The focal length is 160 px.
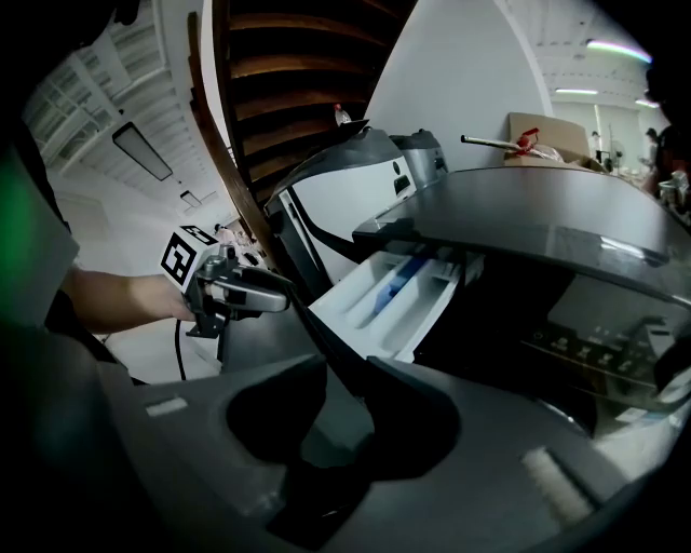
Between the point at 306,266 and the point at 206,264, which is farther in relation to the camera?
the point at 306,266

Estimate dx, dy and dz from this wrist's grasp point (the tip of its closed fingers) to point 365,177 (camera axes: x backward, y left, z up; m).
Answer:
(-0.353, -0.069, 0.357)

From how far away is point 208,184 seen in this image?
2.913m

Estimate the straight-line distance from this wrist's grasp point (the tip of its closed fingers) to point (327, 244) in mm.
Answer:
554

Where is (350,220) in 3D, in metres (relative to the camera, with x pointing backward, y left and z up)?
(-0.526, -0.017, 0.182)

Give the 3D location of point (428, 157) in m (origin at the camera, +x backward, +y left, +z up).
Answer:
(-0.848, -0.534, 0.765)

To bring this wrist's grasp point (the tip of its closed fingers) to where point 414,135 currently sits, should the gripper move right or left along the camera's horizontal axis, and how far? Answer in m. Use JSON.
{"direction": "right", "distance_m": 0.463}

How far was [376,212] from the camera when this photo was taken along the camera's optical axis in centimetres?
51.0

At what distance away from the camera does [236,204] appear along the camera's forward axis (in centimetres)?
120.6

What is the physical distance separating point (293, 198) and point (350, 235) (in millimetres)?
275

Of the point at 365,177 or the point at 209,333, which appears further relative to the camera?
the point at 365,177

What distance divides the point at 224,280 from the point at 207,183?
4.614 meters

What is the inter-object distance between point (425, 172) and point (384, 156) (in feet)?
1.936

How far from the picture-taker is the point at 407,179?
23.49 inches

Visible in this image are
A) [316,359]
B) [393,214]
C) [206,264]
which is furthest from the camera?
[393,214]

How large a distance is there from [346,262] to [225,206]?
570.0 centimetres

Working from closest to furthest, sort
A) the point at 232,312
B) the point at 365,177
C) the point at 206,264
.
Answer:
1. the point at 206,264
2. the point at 232,312
3. the point at 365,177

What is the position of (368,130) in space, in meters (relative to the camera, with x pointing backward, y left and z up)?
(-0.461, -0.083, 0.516)

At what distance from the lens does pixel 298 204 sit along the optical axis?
1.932 ft

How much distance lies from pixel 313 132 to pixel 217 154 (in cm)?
87.4

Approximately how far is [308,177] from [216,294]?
1.535 feet

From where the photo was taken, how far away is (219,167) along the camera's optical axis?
1.044 m

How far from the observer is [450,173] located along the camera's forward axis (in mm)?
460

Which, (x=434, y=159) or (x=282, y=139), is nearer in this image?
(x=434, y=159)

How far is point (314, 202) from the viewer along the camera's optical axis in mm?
543

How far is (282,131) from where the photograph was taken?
3.366 ft

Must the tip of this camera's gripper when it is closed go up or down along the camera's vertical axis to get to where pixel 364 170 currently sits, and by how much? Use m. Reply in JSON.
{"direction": "up", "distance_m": 0.379}
